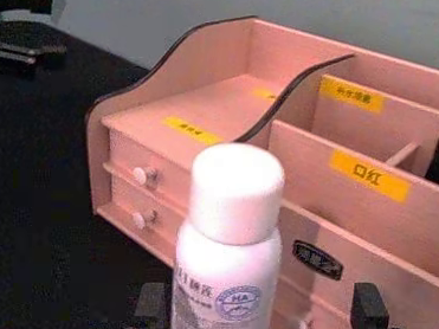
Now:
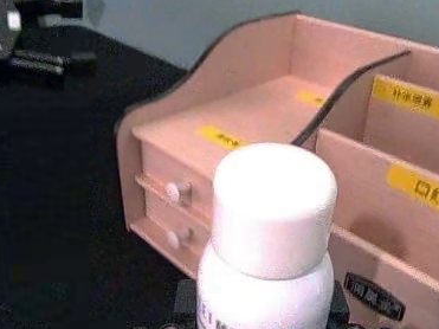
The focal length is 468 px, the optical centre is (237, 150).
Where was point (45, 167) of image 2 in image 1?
[11, 156]
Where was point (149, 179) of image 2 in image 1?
[116, 165]
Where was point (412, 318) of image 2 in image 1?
[348, 276]
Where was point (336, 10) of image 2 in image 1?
[290, 15]
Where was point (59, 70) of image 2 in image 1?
[31, 61]
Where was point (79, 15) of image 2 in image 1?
[48, 11]
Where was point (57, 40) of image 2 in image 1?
[16, 36]
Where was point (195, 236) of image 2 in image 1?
[159, 216]
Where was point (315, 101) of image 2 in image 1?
[269, 97]
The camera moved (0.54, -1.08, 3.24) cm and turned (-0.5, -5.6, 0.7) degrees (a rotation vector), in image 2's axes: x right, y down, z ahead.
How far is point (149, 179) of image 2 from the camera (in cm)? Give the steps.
Match in image 1: (116, 165)
Lens distortion: small
With the camera's turn undone = (116, 165) rotated by (0.5, 5.6, -0.7) degrees = (164, 162)
Disparity in y = 162 − 179 = -17 px
Pixels from centre = 162 − 150 = 12 px
Depth = (focal length × move down − pixels from centre × move ahead) ÷ disparity = (468 × (-1.08) − 12 × 3.24) ÷ (-17) = (-505.44 − 38.88) ÷ (-17) = -544.32 ÷ (-17) = 32.0 cm
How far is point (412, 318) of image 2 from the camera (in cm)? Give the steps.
Match in image 1: (348, 276)
Lens distortion: small
With the camera's turn undone = (348, 276) rotated by (0.5, 5.6, -0.7) degrees = (399, 274)
Disparity in y = 274 − 318 = -44 px
Pixels from centre = 274 − 150 = 124 px
Depth = (focal length × move down − pixels from centre × move ahead) ÷ disparity = (468 × (-1.08) − 124 × 3.24) ÷ (-44) = (-505.44 − 401.76) ÷ (-44) = -907.2 ÷ (-44) = 20.6 cm
